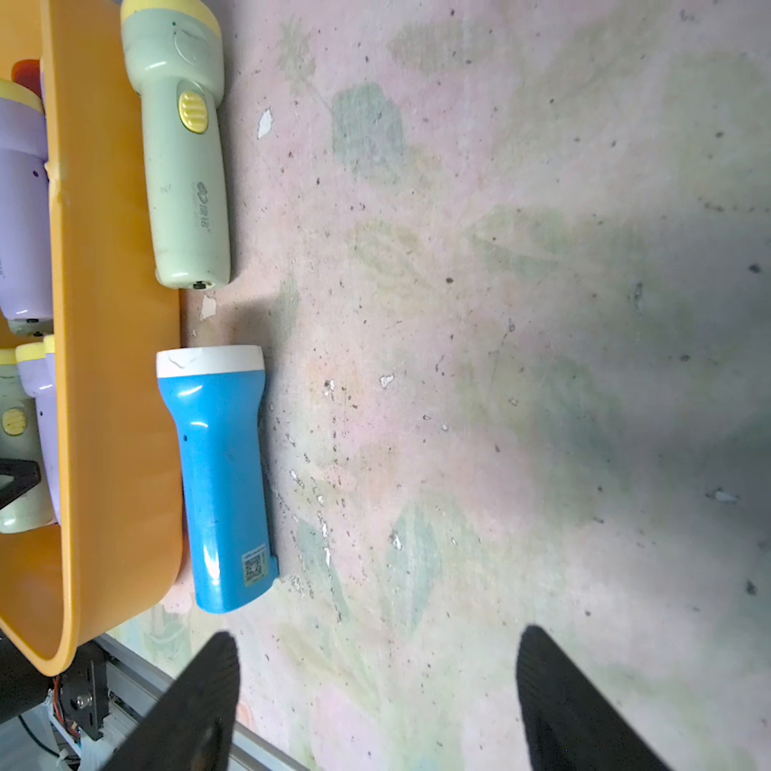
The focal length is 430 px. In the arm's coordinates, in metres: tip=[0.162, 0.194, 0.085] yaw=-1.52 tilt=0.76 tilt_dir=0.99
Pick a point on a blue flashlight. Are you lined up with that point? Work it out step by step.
Blue flashlight: at (220, 467)
Where the gripper would land, going straight down: (499, 542)
Offset right in the image: about -0.115 m
Offset up in the image: about 0.016 m
Image right, in the arm's axes = (cos(yaw), sin(yaw)) = (cos(-1.52), sin(-1.52)) = (0.051, -0.999)
Image up, in the arm's axes = (-sin(yaw), cos(yaw)) = (0.999, 0.051)
Move = offset right * image right + offset up * image up = -0.115 * (0.051, -0.999) + 0.016 * (0.999, 0.051) = (0.010, 0.116) m
New position = tip + move = (0.162, 0.194) + (0.010, 0.116) = (0.172, 0.310) m
Length of the move = sqrt(0.010^2 + 0.116^2) = 0.116 m
Lined up (within 0.02 m)? 0.116 >= 0.02, so no
